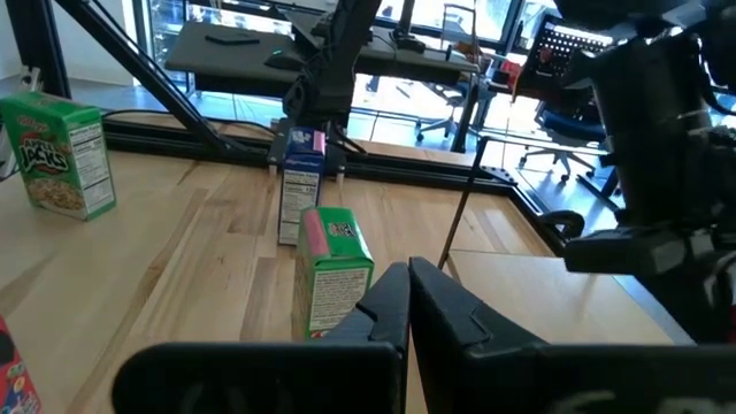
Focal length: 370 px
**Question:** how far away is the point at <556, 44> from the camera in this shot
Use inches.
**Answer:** 79.9 inches.

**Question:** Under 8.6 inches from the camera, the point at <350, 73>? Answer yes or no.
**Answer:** No.

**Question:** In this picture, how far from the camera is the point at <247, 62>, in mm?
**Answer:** 914 millimetres.

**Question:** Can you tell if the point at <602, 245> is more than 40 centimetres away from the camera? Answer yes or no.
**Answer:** No.

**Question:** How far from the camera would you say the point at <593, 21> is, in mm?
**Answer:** 242 millimetres.

